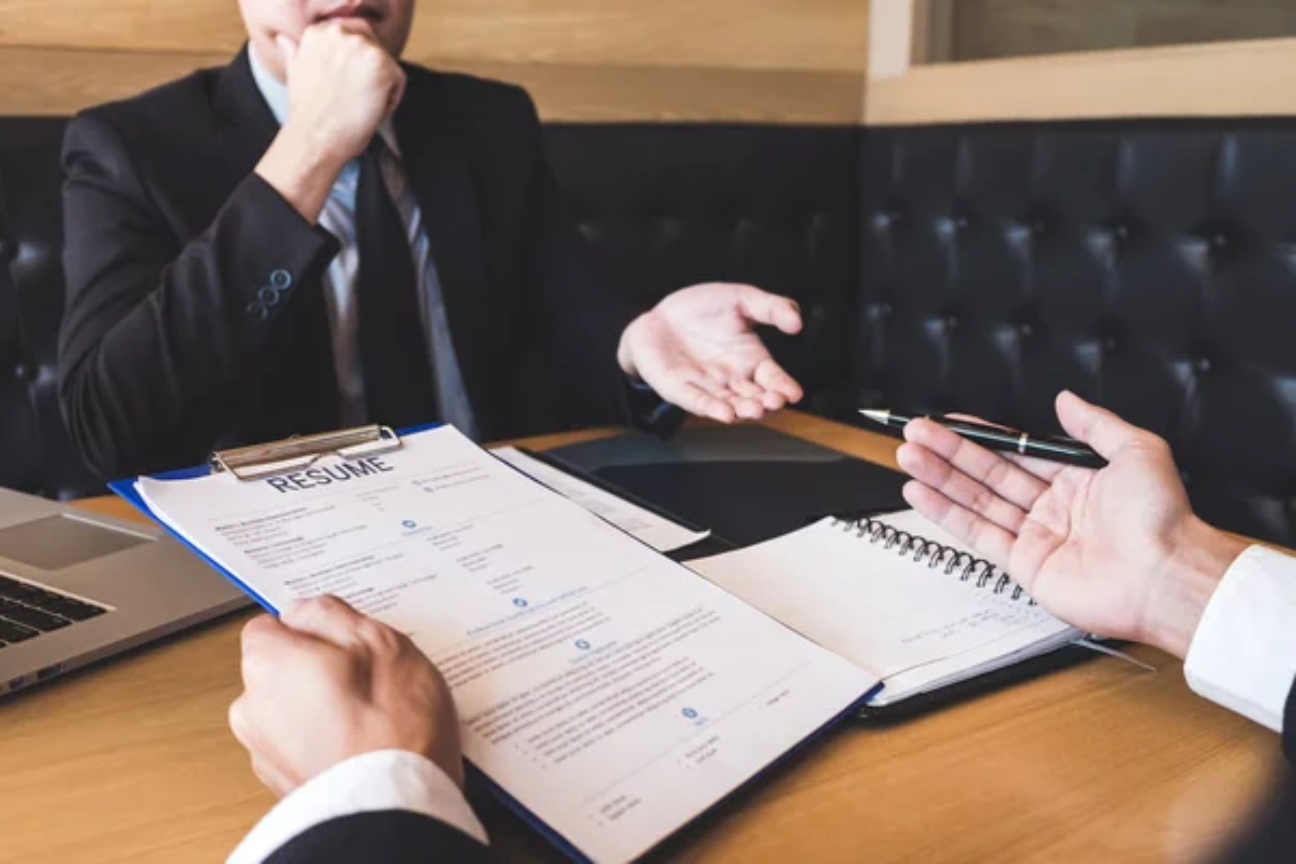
Guess how far the clipboard metal clip at (303, 452) is from the lens. Roughly is fine. Spell it out.
One hundred ten centimetres
What length does the clipboard metal clip at (303, 452) have? Roughly is fine. Spell it out.
Twelve centimetres
